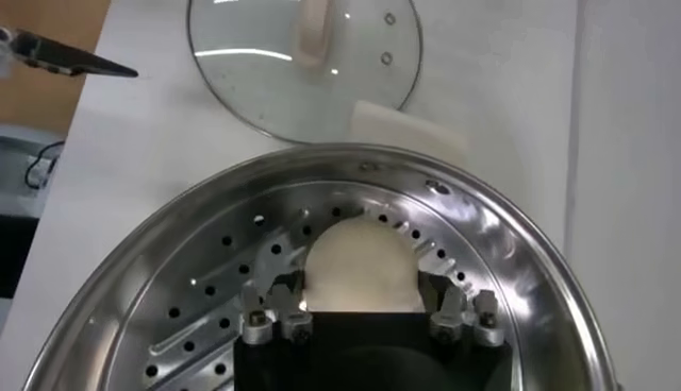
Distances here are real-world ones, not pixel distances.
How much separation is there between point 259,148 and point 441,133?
223 mm

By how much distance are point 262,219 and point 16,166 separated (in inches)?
34.81

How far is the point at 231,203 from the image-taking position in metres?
0.25

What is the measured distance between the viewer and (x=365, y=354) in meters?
0.14

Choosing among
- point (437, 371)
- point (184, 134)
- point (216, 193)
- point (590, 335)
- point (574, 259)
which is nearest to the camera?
point (437, 371)

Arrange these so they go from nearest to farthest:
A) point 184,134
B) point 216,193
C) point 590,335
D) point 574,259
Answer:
point 590,335, point 216,193, point 184,134, point 574,259

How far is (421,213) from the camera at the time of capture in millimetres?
258

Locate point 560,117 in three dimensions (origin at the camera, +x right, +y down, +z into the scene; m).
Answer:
(0.298, -0.110, 0.478)

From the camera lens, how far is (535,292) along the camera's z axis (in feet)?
0.68

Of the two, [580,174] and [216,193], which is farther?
[580,174]

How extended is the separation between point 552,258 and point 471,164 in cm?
26.1

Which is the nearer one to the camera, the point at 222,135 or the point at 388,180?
the point at 388,180

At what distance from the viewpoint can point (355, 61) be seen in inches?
16.65

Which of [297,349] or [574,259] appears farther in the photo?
[574,259]

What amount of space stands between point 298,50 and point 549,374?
360 millimetres

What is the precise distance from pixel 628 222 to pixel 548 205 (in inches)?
4.67

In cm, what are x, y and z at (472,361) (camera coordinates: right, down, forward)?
(5.0, 6.5, 13.6)

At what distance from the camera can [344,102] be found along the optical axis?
41.1 cm

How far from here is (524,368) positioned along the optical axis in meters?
0.23

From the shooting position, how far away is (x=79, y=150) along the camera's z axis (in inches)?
13.88

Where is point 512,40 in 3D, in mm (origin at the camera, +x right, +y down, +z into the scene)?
(234, -217, 481)

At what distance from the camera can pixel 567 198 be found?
0.46 metres

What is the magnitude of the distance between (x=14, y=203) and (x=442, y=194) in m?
0.98
